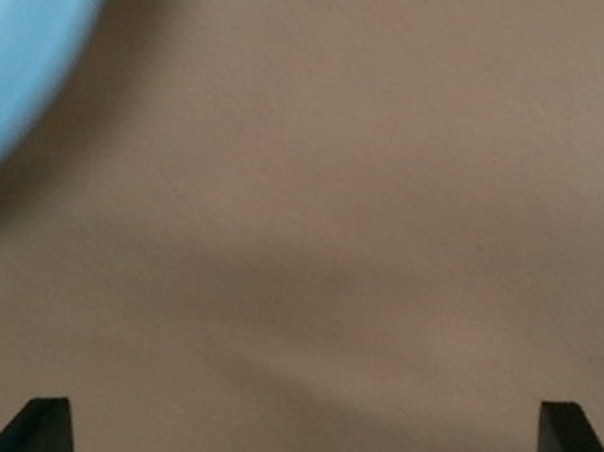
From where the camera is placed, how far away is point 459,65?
0.652 ft

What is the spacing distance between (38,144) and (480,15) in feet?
0.384

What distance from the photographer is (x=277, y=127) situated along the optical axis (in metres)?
0.204

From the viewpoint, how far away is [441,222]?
0.206 metres

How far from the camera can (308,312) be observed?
213 mm

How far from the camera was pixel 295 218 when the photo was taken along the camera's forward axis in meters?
0.208

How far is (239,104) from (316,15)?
3.0 centimetres

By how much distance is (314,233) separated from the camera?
0.209 meters

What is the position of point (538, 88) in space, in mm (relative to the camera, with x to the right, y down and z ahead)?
(60, -35, 198)

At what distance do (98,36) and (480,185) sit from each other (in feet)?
0.341

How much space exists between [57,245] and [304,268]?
6.4 centimetres

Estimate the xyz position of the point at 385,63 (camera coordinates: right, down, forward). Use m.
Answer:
(0.021, -0.041, 0.200)

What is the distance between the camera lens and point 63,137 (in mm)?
208

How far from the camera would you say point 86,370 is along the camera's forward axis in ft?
0.720

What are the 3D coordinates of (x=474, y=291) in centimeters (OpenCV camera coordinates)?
(4.5, 1.7, 20.9)

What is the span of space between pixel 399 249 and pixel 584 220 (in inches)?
1.89

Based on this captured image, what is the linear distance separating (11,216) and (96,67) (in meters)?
0.045

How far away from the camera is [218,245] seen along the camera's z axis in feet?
0.692
